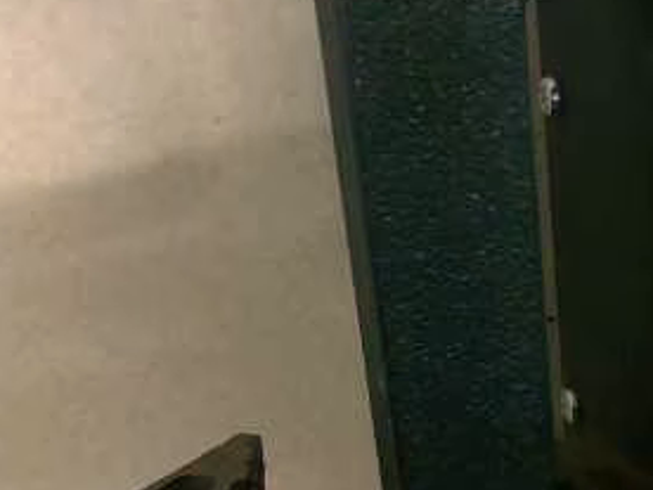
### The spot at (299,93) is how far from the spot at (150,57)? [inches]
approx 1.0 in

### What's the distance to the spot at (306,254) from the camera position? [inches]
Looks like 7.2 in.

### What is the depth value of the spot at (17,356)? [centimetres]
About 18.1 cm from the camera.

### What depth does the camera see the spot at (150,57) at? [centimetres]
About 16.9 cm from the camera.

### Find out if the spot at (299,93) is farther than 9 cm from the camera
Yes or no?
Yes

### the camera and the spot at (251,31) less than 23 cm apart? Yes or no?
Yes

